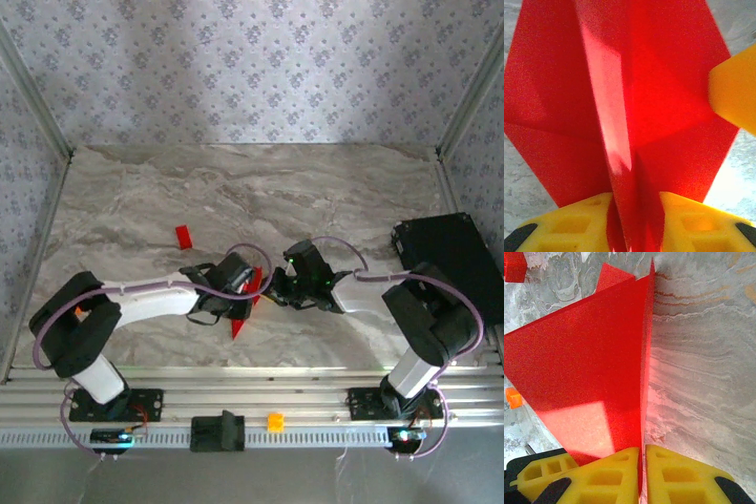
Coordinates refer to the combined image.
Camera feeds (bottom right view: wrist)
(1) Which gripper-frame move puts the fingers right at the block at <509, 265>? Give it in metres.
Solution: 0.134 left, 0.088 up, 0.168 forward
